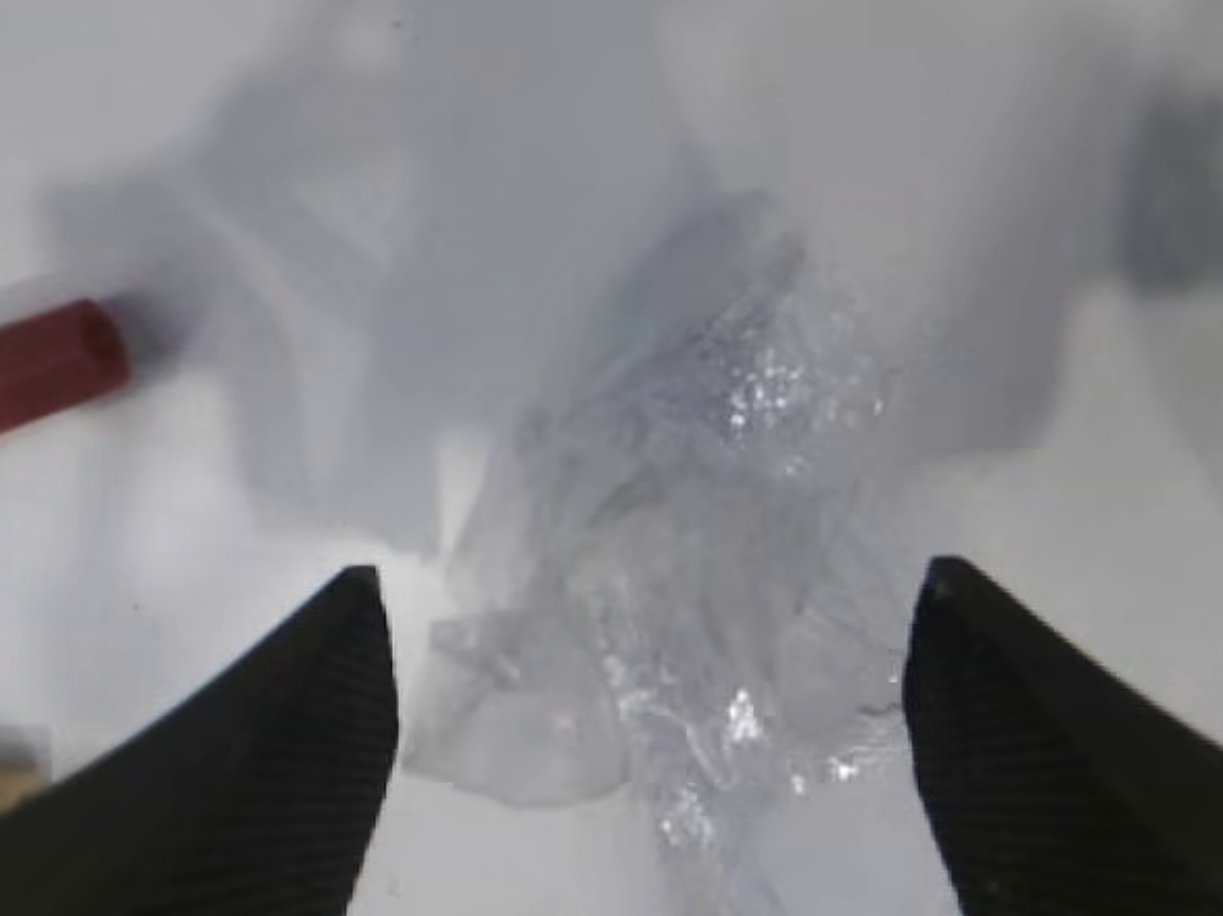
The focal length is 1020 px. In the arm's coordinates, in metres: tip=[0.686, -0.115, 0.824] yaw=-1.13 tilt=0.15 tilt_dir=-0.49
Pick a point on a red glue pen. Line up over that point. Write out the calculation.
Red glue pen: at (46, 362)
Going straight down, the gripper lands at: (623, 498)
Error right in the image ≈ -0.069 m
Error up in the image ≈ 0.026 m
Image right, in the arm's axes = (cos(yaw), sin(yaw)) = (cos(-1.13), sin(-1.13)) = (0.427, -0.904)
Image up, in the arm's axes = (-sin(yaw), cos(yaw)) = (0.904, 0.427)
Move = error right · image right + error up · image up = -0.069 · (0.427, -0.904) + 0.026 · (0.904, 0.427) = (-0.006, 0.073) m
Target = tip + move = (0.686, -0.115) + (-0.006, 0.073) = (0.680, -0.042) m
Length of the move = √((-0.006)² + 0.073²) = 0.073 m
Already lined up (within 0.02 m)? 0.073 ≥ 0.02, so no
